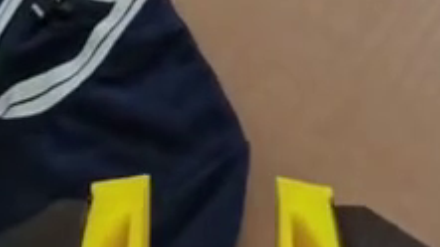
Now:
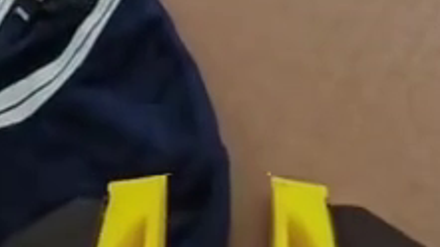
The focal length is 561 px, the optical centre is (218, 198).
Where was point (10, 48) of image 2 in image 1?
[23, 43]
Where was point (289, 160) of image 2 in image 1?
[299, 158]
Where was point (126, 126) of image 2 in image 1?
[147, 124]
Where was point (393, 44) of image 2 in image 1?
[388, 66]
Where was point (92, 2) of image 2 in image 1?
[108, 6]
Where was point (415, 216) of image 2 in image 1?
[405, 207]
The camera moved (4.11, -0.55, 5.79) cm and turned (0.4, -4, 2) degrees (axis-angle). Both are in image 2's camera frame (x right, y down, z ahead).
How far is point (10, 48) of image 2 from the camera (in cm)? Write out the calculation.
In image 1: (23, 43)
Lens distortion: too large to triangulate
Depth by eye ≈ 59.4 cm
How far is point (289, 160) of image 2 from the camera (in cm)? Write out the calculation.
In image 1: (299, 158)
Lens distortion: small
Corrected for the turn = (299, 158) rotated by (-0.4, 4, -2) degrees = (338, 158)
Parallax in x = 338 - 289 = 49 px
Pixels from centre = 338 - 218 = 120 px
Depth = (focal length × move right - pixels from centre × move ahead) / parallax = (561 × 4.11 - 120 × 5.79) / 49 = (2305.71 - 694.8) / 49 = 1610.91 / 49 = 32.9 cm
